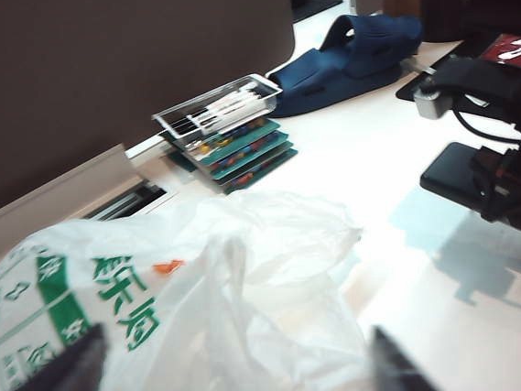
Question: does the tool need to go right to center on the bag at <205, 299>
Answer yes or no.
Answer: no

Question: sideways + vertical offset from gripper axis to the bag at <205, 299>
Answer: left: 1.2 in, down: 3.6 in

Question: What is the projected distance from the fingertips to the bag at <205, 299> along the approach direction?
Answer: 3.9 in

